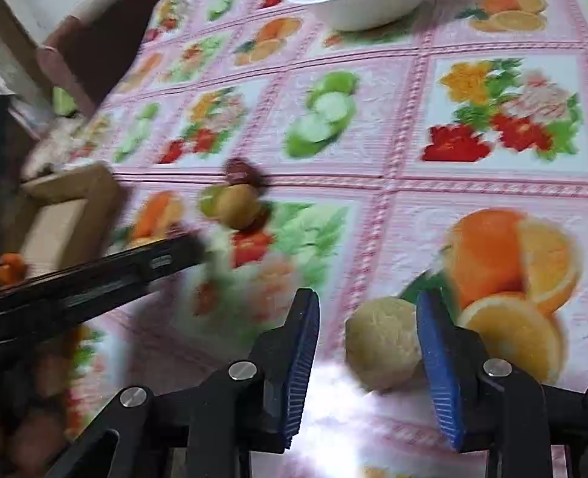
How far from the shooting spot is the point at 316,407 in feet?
0.501

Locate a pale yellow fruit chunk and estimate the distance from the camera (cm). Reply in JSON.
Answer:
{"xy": [382, 352], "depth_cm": 12.0}

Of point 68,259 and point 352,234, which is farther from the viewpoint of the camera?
point 68,259

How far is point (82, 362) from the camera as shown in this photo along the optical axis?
240 mm

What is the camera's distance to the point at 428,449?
0.122 m

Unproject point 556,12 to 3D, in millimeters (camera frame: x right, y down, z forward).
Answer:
(203, -181, 201)

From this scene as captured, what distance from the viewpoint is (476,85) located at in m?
0.202

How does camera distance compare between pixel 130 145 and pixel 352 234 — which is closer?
pixel 352 234

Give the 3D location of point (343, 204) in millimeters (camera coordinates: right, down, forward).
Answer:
(27, -19, 204)

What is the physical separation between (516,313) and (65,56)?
1505 mm

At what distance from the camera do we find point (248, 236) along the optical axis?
0.225m

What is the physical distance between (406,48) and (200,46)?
0.307 meters

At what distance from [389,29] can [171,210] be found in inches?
9.20

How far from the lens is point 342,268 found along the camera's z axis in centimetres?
18.4

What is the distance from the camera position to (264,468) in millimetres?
148

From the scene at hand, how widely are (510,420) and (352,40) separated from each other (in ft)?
1.022

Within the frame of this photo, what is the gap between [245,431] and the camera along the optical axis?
0.071 m

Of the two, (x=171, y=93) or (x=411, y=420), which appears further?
(x=171, y=93)
